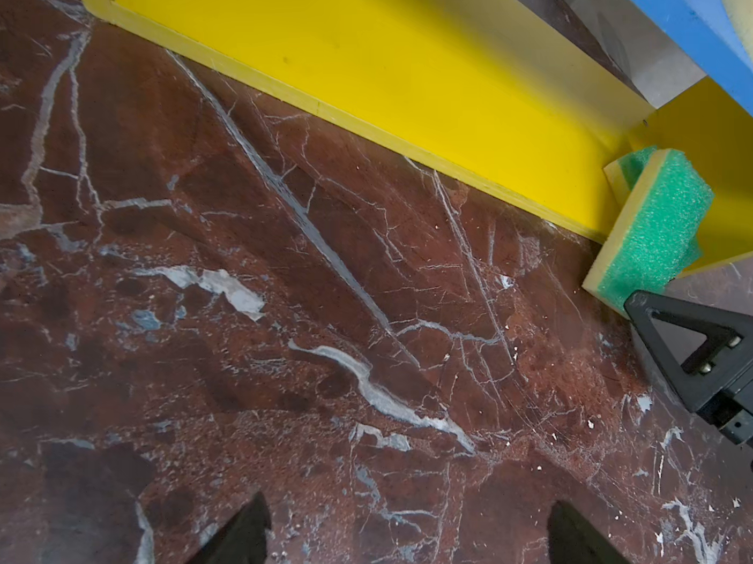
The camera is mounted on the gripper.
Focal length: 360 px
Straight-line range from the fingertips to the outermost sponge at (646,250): 11.8in.
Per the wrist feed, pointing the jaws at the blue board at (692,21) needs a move up.
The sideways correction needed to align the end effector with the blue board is 5.0in to the right.
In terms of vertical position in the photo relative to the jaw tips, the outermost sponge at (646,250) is further up.
